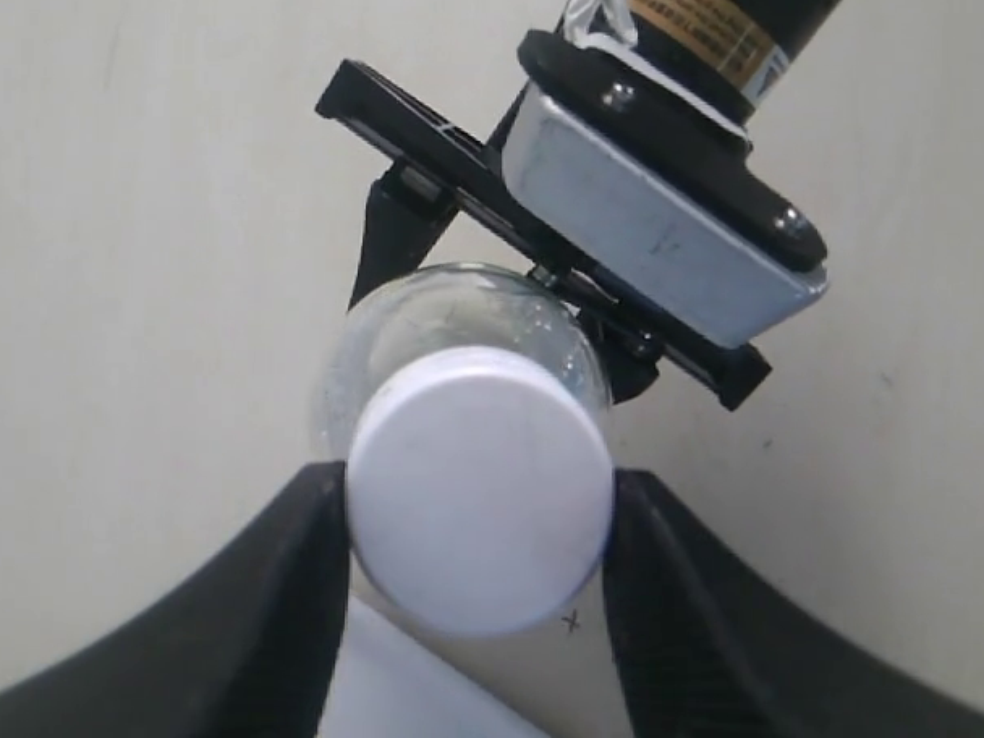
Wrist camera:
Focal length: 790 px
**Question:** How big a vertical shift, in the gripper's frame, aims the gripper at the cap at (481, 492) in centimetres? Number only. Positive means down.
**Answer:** -1.0

